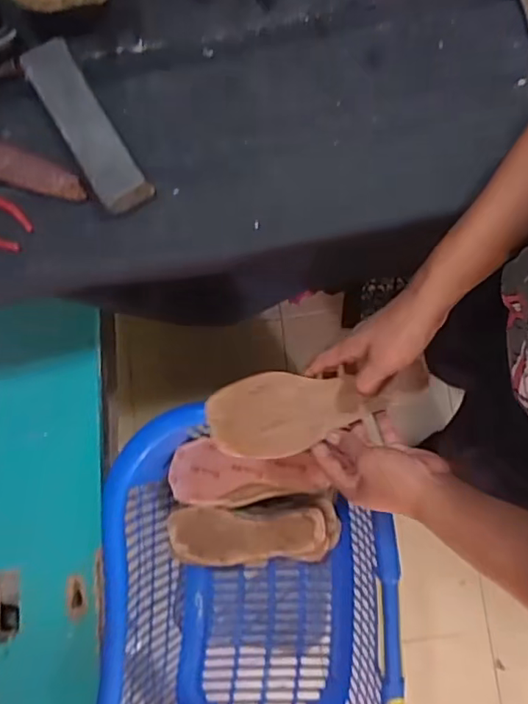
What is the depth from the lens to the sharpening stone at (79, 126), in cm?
59.4
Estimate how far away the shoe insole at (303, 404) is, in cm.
58.9
